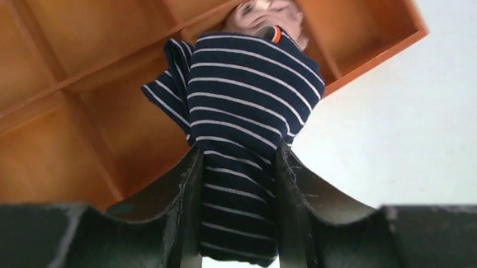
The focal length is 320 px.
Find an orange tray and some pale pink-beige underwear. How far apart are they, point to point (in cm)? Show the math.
Orange tray: pixel (77, 15), depth ≈ 27.1 cm
Pale pink-beige underwear: pixel (262, 13), depth ≈ 26.2 cm
Offset in the image plane ≈ 15.6 cm
Depth offset = 27.1 - 26.2 = 0.9 cm
Straight-line distance = √(offset in the image plane² + depth offset²) = √(15.6² + 0.9²) = 15.6 cm
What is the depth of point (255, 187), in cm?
12.0
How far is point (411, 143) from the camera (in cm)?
31.1
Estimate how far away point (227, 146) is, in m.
0.123
